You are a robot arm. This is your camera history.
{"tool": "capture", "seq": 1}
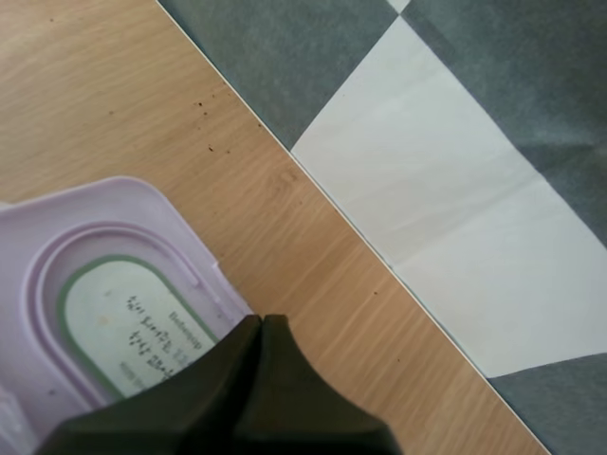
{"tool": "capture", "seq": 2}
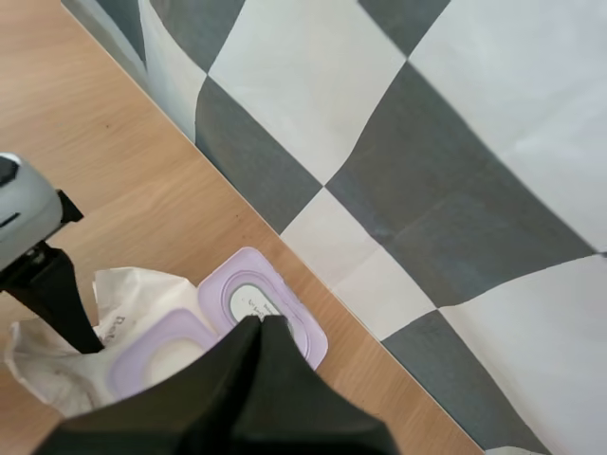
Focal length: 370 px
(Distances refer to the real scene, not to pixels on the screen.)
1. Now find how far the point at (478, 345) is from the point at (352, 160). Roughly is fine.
About 19 cm.
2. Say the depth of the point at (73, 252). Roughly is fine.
About 31 cm.
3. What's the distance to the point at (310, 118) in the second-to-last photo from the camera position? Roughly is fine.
About 18 cm.
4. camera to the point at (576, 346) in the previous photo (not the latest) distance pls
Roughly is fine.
About 15 cm.
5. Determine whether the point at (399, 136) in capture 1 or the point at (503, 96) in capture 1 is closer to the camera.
The point at (503, 96) in capture 1.
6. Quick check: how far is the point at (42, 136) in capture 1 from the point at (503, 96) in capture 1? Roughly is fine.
About 17 cm.
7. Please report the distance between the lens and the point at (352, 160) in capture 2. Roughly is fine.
About 31 cm.
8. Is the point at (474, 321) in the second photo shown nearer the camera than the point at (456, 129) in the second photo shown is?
No.
